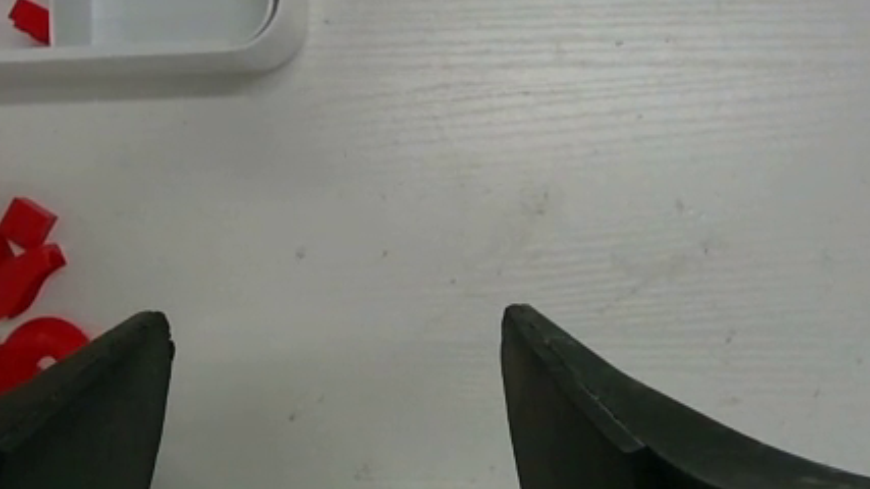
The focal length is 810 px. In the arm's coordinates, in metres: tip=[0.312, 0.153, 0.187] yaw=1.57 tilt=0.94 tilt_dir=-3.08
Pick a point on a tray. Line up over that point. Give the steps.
Tray: at (288, 31)
Spot straight below the gripper: (387, 297)
Offset right in the image ≈ -0.032 m
Offset up in the image ≈ 0.096 m
Image right, in the arm's axes = (cos(yaw), sin(yaw)) = (cos(1.57), sin(1.57)) = (0.001, 1.000)
Image up, in the arm's axes = (-sin(yaw), cos(yaw)) = (-1.000, 0.001)
Move = offset right · image right + offset up · image up = -0.032 · (0.001, 1.000) + 0.096 · (-1.000, 0.001) = (-0.096, -0.032) m
New position = tip + move = (0.312, 0.153) + (-0.096, -0.032) = (0.216, 0.121) m
Distance to move = √((-0.096)² + (-0.032)²) = 0.101 m
Lined up already (within 0.02 m)? 0.101 ≥ 0.02, so no
